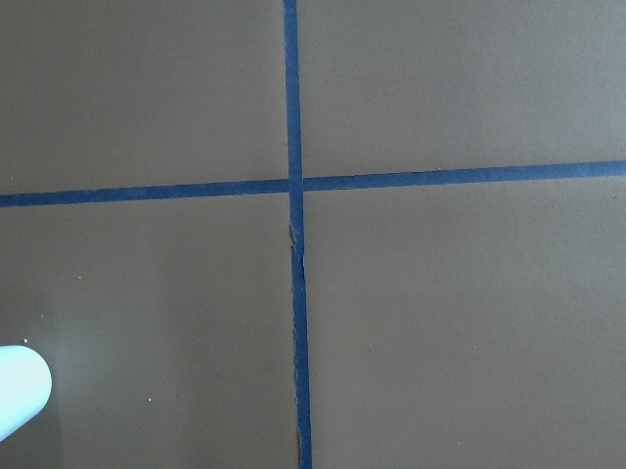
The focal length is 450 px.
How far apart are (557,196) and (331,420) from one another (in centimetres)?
22.7

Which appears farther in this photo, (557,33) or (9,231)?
(9,231)

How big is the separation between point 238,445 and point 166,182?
0.20 m

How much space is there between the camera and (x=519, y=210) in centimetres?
32.1

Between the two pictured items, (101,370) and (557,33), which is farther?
(101,370)

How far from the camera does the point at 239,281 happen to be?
0.34 metres

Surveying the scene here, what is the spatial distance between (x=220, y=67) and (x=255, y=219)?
0.387ft

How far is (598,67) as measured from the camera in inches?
12.53

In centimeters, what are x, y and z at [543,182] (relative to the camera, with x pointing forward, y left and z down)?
(32.0, -16.2, -3.6)

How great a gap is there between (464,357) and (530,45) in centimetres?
22.8

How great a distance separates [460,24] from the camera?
0.33 metres

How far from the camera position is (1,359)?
1.012ft

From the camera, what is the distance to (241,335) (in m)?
0.34

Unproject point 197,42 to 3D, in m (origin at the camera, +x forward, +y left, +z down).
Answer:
(0.343, 0.089, -0.145)

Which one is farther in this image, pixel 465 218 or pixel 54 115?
pixel 54 115

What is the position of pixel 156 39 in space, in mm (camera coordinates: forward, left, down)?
(346, 121, -148)

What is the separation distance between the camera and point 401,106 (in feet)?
1.08

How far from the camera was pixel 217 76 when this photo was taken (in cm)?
34.1

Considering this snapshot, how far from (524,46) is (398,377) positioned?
25.4 centimetres

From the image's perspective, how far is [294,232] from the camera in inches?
13.14

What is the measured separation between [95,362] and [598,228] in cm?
38.1
